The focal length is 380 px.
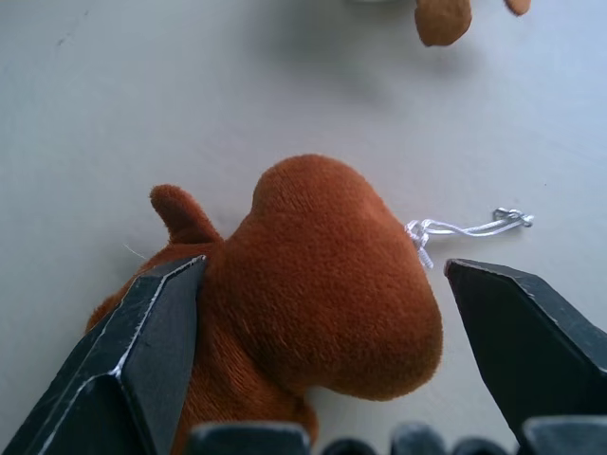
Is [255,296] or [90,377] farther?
[255,296]

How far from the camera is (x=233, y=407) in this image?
0.285ft

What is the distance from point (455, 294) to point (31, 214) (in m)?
0.15

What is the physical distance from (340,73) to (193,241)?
101 mm

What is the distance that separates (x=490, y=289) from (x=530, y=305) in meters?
0.02

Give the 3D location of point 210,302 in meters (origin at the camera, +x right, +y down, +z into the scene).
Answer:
(-0.022, 0.019, 0.093)

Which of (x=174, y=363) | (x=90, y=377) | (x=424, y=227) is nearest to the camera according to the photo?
(x=90, y=377)

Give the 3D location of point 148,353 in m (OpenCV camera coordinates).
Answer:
(-0.027, 0.022, 0.065)

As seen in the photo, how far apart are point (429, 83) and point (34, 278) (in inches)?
6.91

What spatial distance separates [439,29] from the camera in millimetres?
146

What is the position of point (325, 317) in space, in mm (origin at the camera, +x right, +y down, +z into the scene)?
(6, 20, 85)

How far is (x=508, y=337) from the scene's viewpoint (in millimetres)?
78

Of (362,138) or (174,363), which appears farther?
(362,138)

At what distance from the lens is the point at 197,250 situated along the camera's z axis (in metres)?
0.11

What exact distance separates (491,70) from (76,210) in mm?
186

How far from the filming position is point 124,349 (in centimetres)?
6.0

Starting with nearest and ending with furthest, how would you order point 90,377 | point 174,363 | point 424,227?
point 90,377, point 174,363, point 424,227

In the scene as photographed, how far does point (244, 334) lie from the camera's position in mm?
89

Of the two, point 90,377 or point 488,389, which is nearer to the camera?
point 90,377

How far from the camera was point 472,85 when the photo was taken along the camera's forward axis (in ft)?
0.55

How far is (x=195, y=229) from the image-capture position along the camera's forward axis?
0.11 m

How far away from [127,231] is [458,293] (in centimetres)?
11.1

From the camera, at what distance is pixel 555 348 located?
0.209ft
